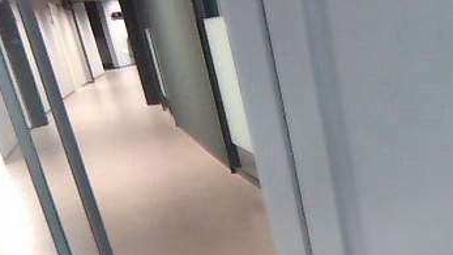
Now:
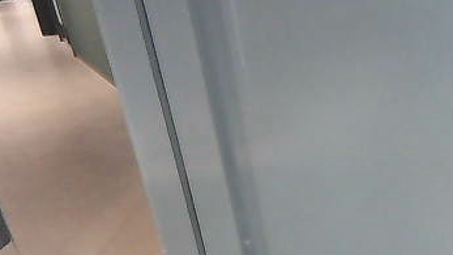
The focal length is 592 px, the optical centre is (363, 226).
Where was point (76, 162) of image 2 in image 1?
[181, 234]
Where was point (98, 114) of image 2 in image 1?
[199, 185]
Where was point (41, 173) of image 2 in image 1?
[150, 244]
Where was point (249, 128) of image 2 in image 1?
out of view
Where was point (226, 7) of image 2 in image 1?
out of view
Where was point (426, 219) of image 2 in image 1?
out of view
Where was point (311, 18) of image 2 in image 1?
out of view
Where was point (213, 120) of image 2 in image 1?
out of view
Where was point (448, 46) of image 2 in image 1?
out of view
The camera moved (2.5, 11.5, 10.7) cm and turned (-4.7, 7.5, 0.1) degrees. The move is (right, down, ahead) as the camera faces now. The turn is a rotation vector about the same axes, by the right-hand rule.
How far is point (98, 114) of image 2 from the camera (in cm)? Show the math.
Match in image 1: (199, 185)
Lens distortion: small
Without the rotation = (199, 185) rotated by (4.7, -7.5, -0.1) degrees = (110, 133)
Shift in y = 133 - 114 = 19 px
Pixels from centre = 133 - 226 = -93 px
Depth = (focal length * move down - pixels from centre * move ahead) / shift = (592 * 11.5 - (-93) * 10.7) / 19 = (6808 - (-995.1)) / 19 = 7803.1 / 19 = 410.7 cm
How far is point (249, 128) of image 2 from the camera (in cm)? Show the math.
Match in image 1: out of view, so can't triangulate
Depth ≈ 35.0 cm
